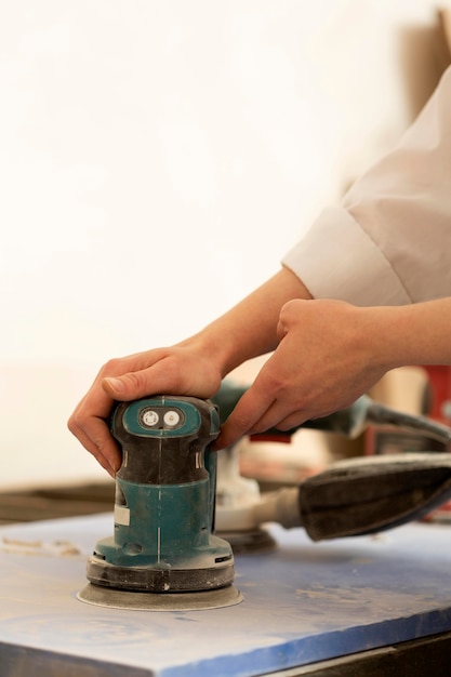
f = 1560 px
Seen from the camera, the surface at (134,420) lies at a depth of 118.4 cm.
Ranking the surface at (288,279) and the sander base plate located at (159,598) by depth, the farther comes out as the surface at (288,279).
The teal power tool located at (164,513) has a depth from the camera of 117.5 cm.
